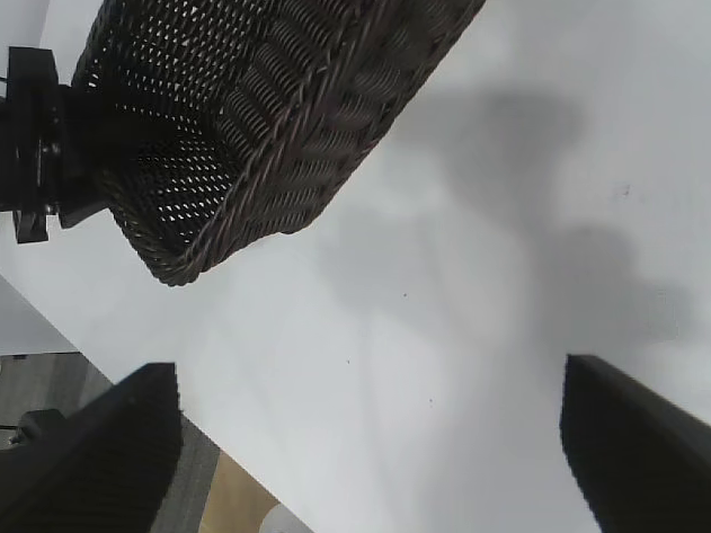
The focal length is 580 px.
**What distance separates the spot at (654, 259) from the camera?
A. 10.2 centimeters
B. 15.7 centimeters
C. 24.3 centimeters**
C

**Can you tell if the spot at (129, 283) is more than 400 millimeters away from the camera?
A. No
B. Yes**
B

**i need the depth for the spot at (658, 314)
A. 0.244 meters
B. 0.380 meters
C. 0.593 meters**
A

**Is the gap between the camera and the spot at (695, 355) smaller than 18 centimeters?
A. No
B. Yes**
A

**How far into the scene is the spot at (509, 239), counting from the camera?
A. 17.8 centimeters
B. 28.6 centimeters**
B

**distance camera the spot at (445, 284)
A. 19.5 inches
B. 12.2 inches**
B

